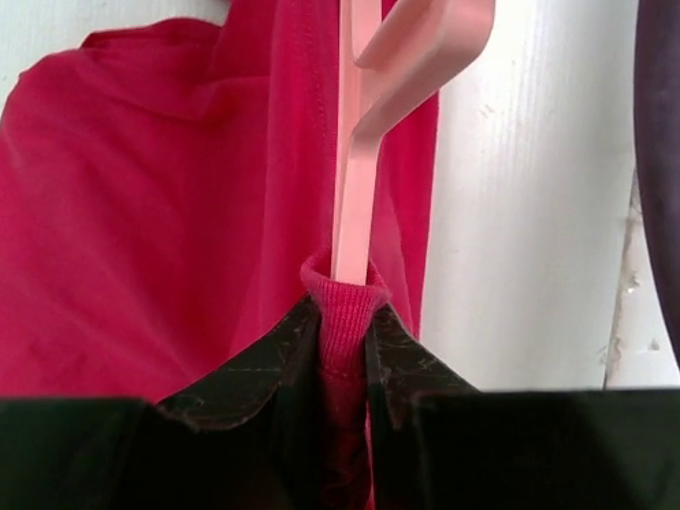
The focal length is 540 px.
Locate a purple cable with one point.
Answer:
(673,115)

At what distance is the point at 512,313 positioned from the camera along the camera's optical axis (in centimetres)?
33.3

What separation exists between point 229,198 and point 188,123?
1.90 inches

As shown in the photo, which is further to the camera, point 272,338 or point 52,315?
point 52,315

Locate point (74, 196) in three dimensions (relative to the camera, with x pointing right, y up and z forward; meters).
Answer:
(-0.146, 0.032, 0.299)

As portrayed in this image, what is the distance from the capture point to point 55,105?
29.6 cm

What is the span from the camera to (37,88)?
294 millimetres

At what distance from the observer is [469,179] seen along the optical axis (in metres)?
0.32

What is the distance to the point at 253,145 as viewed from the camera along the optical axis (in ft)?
0.99

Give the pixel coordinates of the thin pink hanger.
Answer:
(357,156)

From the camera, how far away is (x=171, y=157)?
1.006 ft

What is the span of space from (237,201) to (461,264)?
0.14 meters

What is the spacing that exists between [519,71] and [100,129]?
245 mm

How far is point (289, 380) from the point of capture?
0.09 m

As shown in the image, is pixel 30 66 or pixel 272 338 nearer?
pixel 272 338

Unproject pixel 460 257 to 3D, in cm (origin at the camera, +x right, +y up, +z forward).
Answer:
(7.5, -0.2, 33.0)

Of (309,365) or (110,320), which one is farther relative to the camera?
(110,320)

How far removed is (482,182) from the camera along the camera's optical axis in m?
0.32

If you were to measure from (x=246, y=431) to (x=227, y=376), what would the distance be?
0.110 ft
